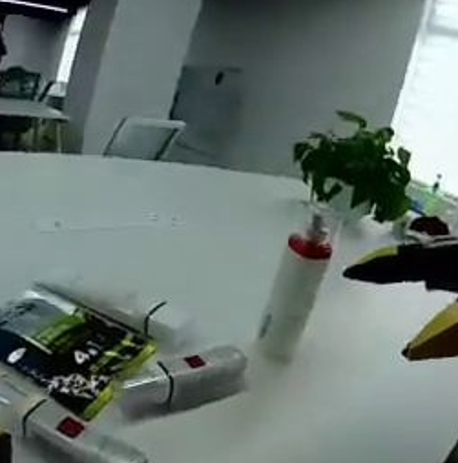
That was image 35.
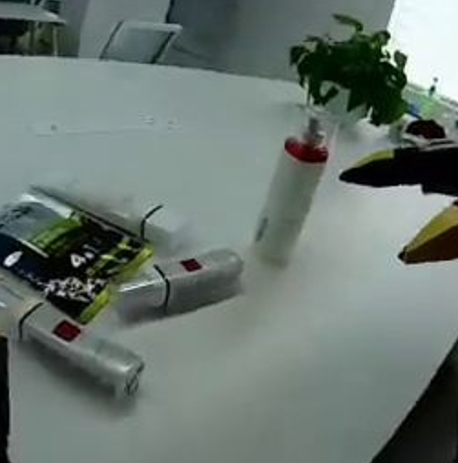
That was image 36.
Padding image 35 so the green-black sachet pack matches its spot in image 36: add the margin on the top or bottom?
bottom
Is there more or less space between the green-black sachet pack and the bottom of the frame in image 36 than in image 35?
more
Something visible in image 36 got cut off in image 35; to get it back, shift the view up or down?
down
